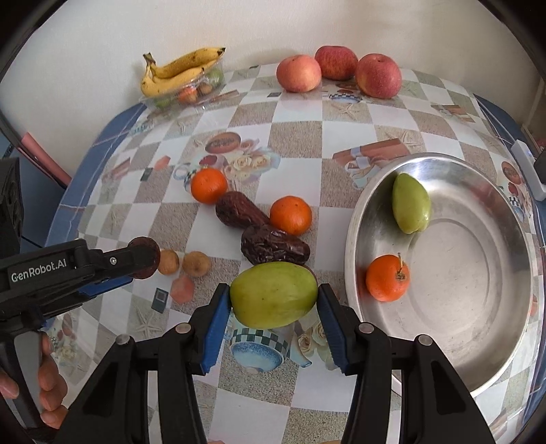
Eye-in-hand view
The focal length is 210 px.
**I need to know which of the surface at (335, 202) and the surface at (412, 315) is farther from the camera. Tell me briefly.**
The surface at (335, 202), I'd say.

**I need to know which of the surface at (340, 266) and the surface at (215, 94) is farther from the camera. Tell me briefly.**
The surface at (215, 94), I'd say.

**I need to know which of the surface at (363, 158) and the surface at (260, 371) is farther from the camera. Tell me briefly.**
The surface at (363, 158), I'd say.

